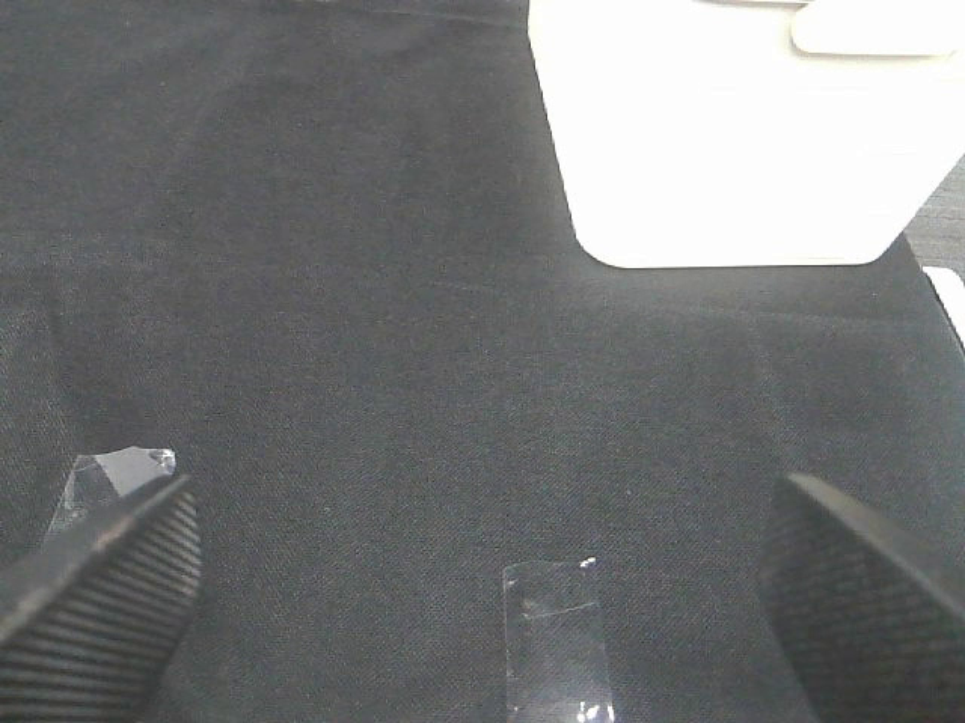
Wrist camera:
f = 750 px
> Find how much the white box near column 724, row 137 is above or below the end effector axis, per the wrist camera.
26 millimeters up
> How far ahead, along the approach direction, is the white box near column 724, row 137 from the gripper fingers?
313 millimeters
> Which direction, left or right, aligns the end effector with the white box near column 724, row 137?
right
